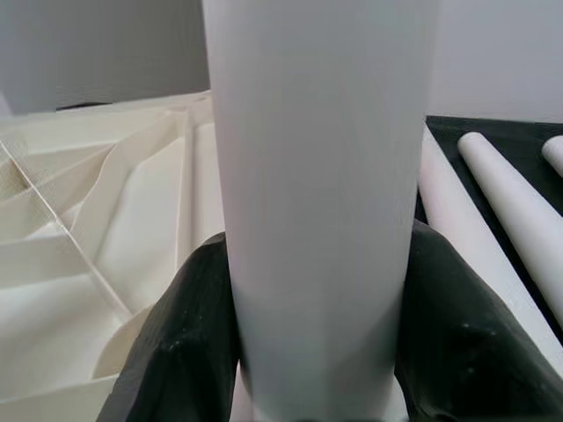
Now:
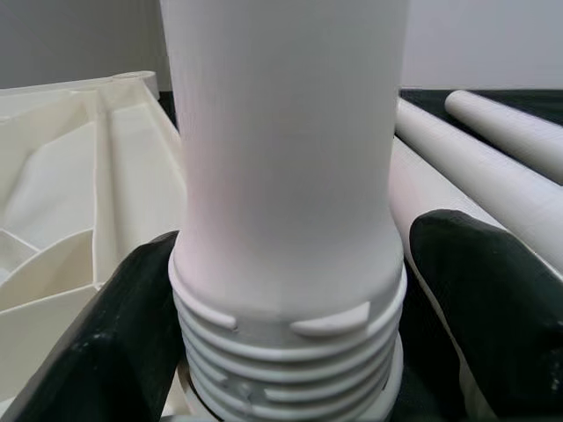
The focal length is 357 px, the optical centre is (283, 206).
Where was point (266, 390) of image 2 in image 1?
out of view
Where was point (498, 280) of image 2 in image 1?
on the gripper
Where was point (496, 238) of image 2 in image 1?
on the gripper
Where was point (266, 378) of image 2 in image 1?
out of view
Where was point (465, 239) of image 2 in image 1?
on the gripper
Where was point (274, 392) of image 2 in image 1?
out of view
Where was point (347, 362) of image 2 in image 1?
out of view
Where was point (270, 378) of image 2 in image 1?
out of view
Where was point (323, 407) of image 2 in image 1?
out of view
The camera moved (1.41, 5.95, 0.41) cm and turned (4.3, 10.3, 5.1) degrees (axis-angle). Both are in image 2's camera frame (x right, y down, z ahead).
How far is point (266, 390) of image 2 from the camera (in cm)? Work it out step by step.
Match in image 1: out of view, so can't triangulate
Estimated depth ~ 6.0 cm
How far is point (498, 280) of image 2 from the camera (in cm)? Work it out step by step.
Match in image 1: it moves with the camera, so can't triangulate
Estimated depth ~ 6.3 cm
